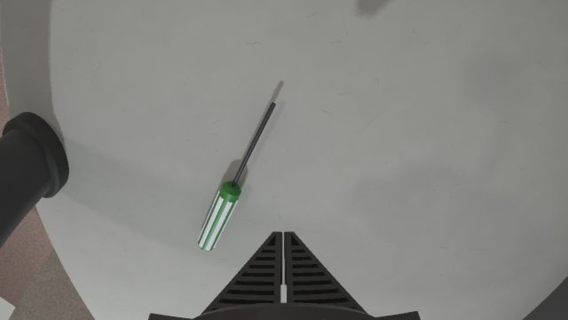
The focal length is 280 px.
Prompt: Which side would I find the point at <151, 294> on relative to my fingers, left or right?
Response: Left.

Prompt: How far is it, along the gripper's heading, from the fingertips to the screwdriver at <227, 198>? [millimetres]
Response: About 65 millimetres.

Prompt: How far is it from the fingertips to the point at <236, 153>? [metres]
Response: About 0.088 metres.

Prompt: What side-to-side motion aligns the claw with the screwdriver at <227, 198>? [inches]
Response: 1.6 inches left.

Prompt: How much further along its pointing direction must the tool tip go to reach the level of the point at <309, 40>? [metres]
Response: About 0.080 metres.

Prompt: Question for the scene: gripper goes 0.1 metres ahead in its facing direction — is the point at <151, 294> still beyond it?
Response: No.

